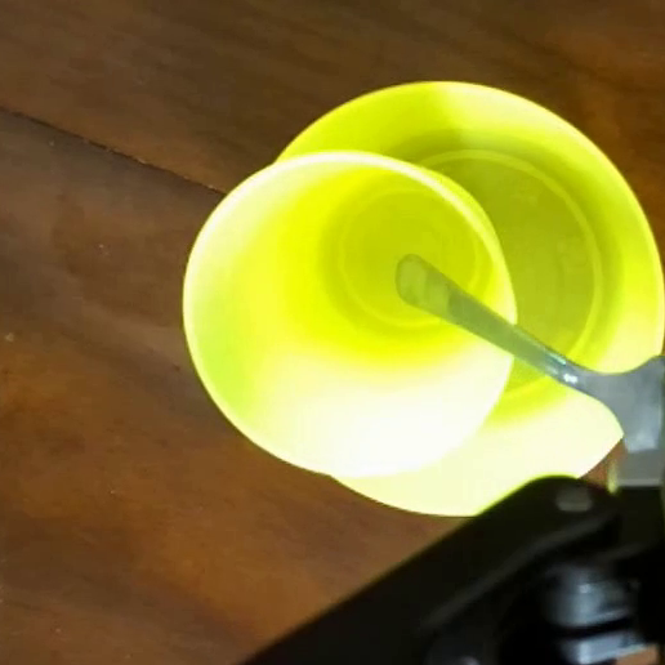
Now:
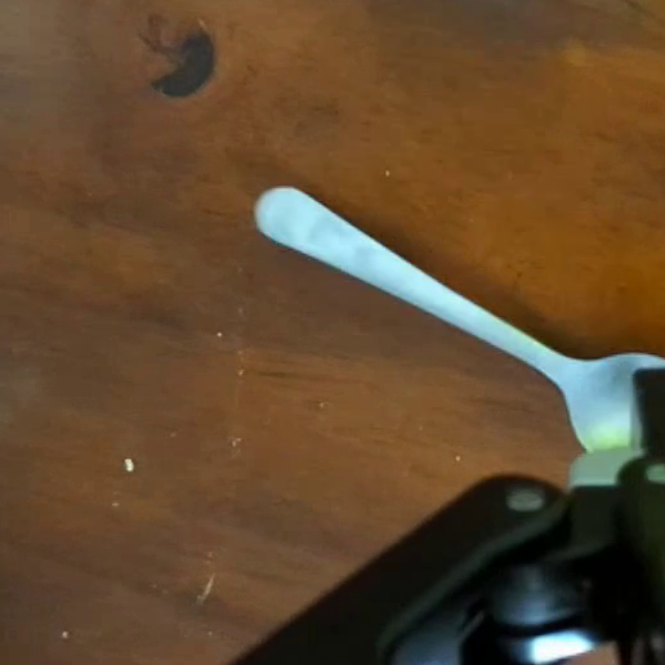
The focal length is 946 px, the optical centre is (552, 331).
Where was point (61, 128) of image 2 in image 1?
out of view
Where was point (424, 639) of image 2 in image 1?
on the gripper
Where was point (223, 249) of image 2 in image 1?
out of view
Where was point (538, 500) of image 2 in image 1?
on the gripper
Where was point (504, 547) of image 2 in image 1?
on the gripper
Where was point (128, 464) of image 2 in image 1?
out of view
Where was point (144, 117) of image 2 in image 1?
out of view
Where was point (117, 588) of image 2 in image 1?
out of view
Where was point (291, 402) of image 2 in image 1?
[36, 625]
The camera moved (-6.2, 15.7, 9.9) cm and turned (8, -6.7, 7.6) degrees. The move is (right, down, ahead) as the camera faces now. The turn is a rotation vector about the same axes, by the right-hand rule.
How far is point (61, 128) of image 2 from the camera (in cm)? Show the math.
Match in image 1: out of view, so can't triangulate
Depth ≈ 24.6 cm
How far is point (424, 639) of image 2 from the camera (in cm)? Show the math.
Match in image 1: it moves with the camera, so can't triangulate
Depth ≈ 9.6 cm
